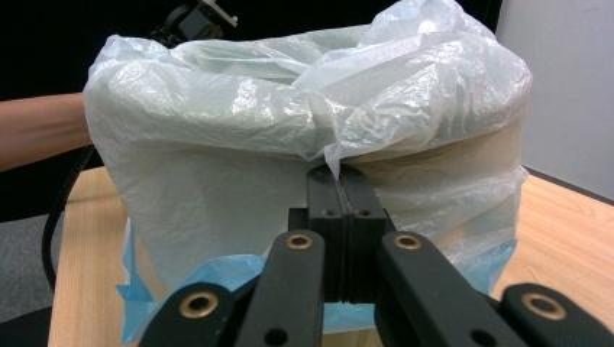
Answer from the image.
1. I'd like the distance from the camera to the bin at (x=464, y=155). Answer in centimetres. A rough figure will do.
12cm
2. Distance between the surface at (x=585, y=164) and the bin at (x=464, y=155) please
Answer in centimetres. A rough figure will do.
182cm
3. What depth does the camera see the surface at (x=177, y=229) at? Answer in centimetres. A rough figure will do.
14cm
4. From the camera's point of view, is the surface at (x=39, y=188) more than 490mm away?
Yes
